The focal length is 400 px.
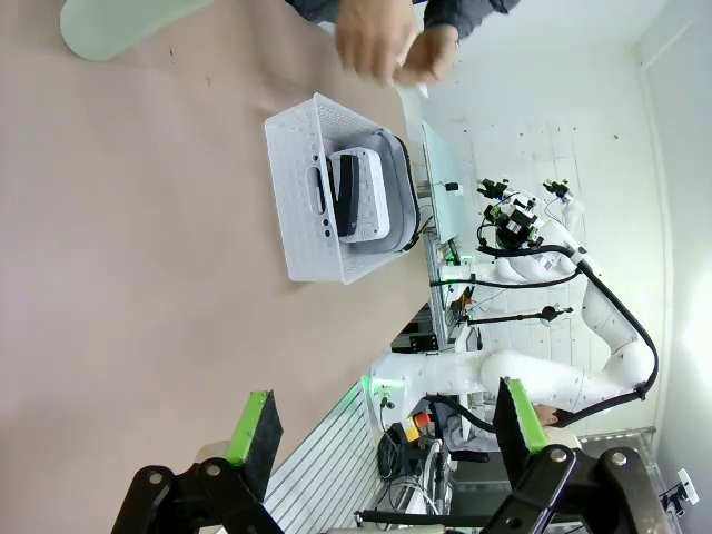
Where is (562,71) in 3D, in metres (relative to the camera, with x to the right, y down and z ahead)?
(1.788, -1.762, 2.899)

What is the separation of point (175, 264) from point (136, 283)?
4.4cm

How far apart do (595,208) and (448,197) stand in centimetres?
174.4

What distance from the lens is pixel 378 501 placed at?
99.8 cm

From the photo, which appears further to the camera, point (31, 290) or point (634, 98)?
point (634, 98)

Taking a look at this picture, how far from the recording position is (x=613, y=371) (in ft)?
2.607

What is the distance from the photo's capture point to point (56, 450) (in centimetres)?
18.7

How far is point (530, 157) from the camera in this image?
3215 mm

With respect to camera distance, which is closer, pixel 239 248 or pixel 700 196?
pixel 239 248

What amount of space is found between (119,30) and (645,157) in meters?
3.737

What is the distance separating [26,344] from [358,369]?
0.505 metres

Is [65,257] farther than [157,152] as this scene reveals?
No

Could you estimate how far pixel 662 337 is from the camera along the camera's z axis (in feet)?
9.651

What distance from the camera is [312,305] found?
0.517 m

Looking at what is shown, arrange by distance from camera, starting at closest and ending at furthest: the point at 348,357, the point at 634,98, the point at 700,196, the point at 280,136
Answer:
1. the point at 280,136
2. the point at 348,357
3. the point at 700,196
4. the point at 634,98

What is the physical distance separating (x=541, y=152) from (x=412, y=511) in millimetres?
3138

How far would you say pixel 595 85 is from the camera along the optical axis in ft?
9.147

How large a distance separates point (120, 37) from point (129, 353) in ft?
0.740

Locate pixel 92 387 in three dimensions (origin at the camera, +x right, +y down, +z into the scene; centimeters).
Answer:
(-17.9, 7.7, 22.5)

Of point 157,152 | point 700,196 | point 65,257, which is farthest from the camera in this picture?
point 700,196

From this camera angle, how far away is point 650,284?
9.621 feet

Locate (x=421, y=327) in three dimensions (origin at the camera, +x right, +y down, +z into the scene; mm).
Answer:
(353, 300, 2209)

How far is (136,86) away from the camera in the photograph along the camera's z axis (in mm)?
271
